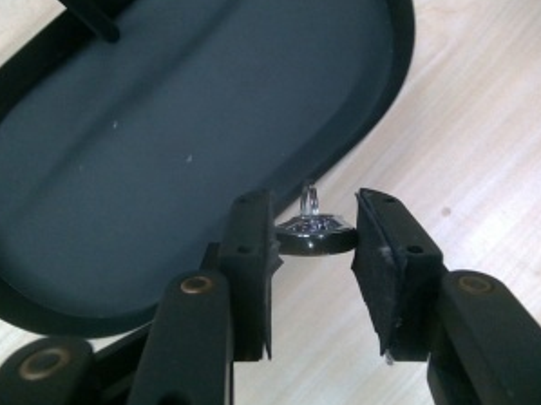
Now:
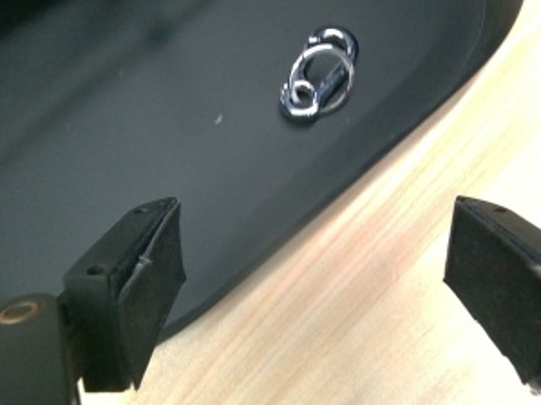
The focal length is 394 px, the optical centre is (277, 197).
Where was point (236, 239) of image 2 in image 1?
[205, 242]
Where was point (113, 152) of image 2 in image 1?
[115, 185]
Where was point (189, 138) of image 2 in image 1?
[168, 173]
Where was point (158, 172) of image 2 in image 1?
[148, 198]
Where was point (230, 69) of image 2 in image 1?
[196, 119]
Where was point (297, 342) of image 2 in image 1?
hidden
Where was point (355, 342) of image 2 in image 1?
[287, 305]
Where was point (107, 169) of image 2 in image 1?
[112, 197]
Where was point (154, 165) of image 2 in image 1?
[145, 193]
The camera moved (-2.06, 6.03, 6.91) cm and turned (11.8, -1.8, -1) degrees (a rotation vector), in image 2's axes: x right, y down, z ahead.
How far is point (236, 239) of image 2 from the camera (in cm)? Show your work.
Same point in image 1: (205, 242)
Lens distortion: small
Without the rotation = (205, 242) rotated by (-11.8, 1.8, 1) degrees = (213, 326)
Shift in y = 326 - 239 = 87 px
Pixels from centre = 326 - 197 = 129 px
Depth = (focal length * move down - pixels from centre * move ahead) / shift = (394 * 6.03 - 129 * 6.91) / 87 = (2375.82 - 891.39) / 87 = 1484.43 / 87 = 17.1 cm
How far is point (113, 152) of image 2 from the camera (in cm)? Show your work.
Same point in image 1: (115, 185)
Lens distortion: small
Without the rotation = (115, 185) rotated by (-11.8, 1.8, 1) degrees = (127, 264)
Shift in y = 264 - 152 = 112 px
Pixels from centre = 264 - 197 = 67 px
Depth = (focal length * move down - pixels from centre * move ahead) / shift = (394 * 6.03 - 67 * 6.91) / 112 = (2375.82 - 462.97) / 112 = 1912.85 / 112 = 17.1 cm
